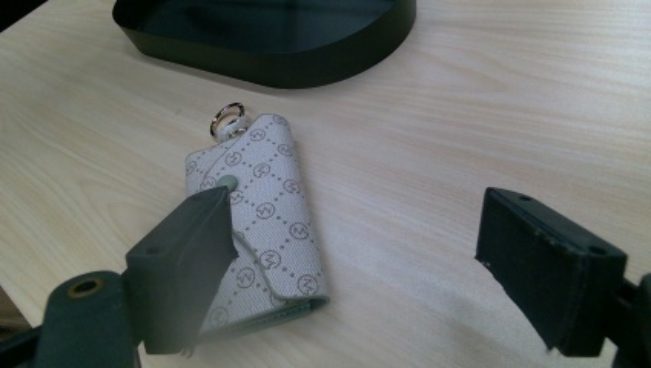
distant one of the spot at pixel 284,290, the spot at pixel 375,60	spot at pixel 375,60
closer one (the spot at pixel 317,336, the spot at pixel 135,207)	spot at pixel 317,336
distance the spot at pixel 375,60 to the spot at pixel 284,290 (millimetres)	162
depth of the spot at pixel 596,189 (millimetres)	146
